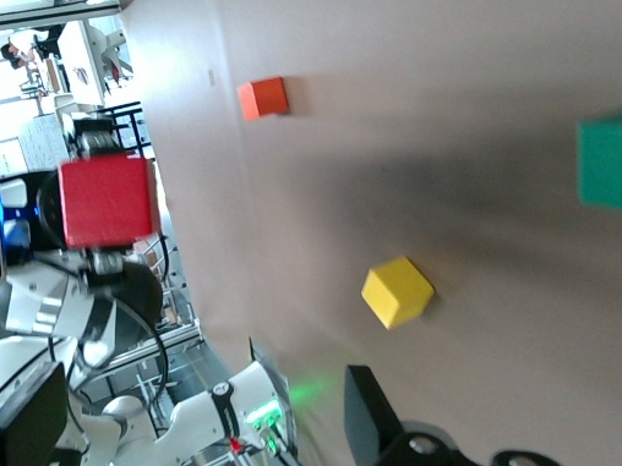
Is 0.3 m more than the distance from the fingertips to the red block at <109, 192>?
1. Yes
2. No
1.

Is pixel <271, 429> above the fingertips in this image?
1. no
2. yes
1.

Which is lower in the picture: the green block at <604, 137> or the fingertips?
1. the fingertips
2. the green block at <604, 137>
1.

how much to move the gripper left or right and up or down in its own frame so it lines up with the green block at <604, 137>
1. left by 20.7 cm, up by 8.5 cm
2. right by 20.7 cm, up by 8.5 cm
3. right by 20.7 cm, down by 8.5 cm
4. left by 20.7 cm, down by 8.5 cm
2.

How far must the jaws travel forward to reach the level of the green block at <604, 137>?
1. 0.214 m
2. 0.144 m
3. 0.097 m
3.

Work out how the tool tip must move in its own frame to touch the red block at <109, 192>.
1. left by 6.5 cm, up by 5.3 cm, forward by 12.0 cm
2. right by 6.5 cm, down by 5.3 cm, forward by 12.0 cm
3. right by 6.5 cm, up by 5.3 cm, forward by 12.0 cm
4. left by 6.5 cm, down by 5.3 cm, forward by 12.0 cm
1.

